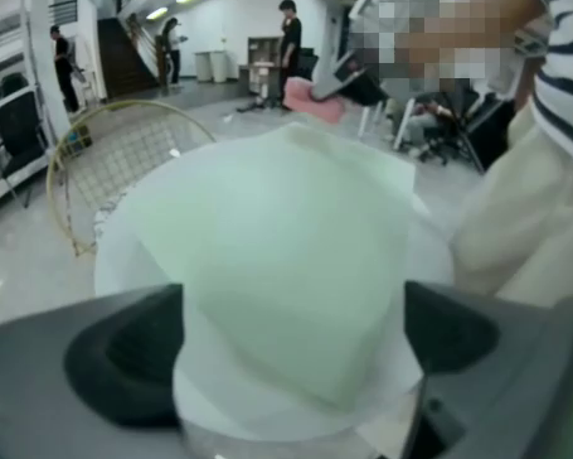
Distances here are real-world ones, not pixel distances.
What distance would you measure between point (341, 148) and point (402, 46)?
6.69 inches

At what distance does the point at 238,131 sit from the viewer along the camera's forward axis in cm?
211.7

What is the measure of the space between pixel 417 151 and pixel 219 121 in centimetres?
274.3

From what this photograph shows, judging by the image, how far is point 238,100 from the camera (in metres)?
3.193

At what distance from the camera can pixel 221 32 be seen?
258.7 cm

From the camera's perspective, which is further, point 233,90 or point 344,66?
point 233,90

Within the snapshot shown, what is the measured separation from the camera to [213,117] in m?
2.456

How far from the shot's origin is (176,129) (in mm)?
2016

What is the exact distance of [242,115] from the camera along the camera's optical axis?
254.1 centimetres

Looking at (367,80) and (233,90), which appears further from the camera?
(233,90)

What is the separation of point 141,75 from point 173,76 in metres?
0.840

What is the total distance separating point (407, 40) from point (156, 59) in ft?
17.721

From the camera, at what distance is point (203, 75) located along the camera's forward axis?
327.3 centimetres

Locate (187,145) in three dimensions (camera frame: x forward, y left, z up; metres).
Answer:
(1.758, 1.069, 0.846)

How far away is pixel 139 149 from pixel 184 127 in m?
0.655

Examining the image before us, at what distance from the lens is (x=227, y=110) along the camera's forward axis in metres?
2.710

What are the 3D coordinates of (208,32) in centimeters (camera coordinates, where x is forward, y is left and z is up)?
(264.6, 183.8, 418.4)

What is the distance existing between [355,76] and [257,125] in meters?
2.442

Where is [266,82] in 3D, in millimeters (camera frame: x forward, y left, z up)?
(2794, 409, 2628)

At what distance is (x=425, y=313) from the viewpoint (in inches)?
2.61
